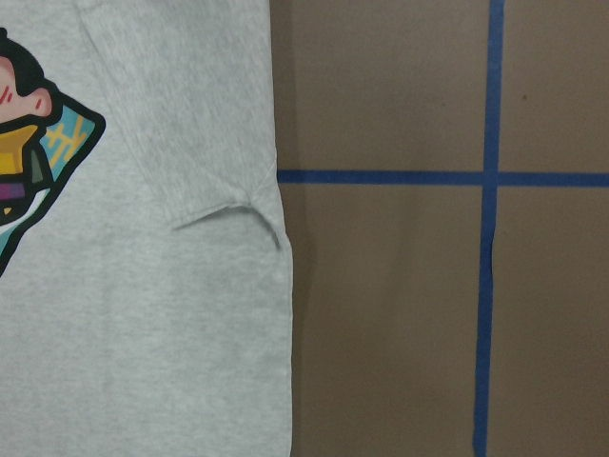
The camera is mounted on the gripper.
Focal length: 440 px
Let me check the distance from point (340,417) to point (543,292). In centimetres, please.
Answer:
17.0 centimetres
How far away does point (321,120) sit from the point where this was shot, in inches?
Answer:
12.5 inches
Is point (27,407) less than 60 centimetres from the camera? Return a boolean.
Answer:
true
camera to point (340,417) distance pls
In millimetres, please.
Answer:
324 millimetres
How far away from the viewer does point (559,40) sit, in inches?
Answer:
11.8 inches
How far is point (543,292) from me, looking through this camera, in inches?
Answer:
12.1 inches
